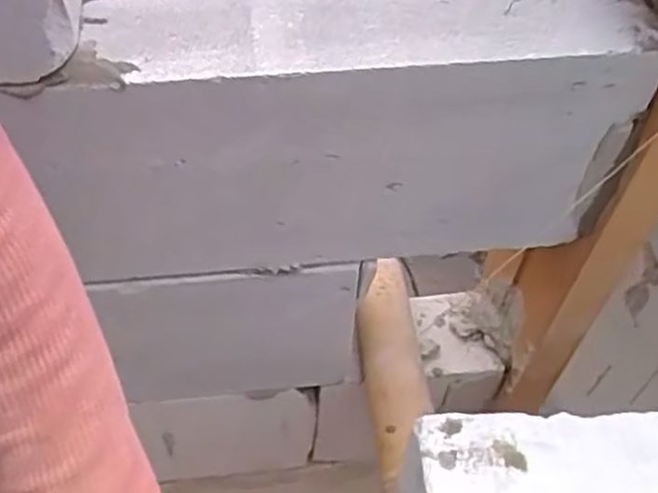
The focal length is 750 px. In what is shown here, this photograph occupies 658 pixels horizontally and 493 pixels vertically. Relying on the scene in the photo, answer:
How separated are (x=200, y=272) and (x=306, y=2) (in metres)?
0.222

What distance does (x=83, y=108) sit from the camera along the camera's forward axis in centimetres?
43.3

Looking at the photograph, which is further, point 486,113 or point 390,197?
point 390,197

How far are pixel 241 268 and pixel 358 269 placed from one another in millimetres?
95

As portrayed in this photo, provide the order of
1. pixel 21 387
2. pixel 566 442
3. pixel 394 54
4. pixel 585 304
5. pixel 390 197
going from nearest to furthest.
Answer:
pixel 21 387, pixel 394 54, pixel 566 442, pixel 390 197, pixel 585 304

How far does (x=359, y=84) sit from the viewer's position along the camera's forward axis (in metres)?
0.447

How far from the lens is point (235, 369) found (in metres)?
0.702

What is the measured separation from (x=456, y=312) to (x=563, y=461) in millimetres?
338

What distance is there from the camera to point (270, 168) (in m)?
0.490

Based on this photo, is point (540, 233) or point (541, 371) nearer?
point (540, 233)

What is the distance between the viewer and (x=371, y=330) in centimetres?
73.4

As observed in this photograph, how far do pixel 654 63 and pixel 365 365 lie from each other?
0.379 metres

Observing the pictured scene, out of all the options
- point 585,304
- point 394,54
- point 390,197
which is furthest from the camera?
point 585,304

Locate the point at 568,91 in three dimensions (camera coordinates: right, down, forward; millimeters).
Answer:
(150, -98, 475)

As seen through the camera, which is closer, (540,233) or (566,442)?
(566,442)

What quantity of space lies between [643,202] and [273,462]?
494 millimetres

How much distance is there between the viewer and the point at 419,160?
50.8 centimetres

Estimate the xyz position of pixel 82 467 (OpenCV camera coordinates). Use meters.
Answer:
(-0.102, 0.091, 0.309)

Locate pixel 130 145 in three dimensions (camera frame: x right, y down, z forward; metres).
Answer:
(-0.125, -0.064, 0.460)

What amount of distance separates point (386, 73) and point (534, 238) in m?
0.211

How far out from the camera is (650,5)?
1.605ft

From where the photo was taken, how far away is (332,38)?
17.60 inches

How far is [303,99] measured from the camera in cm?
44.8
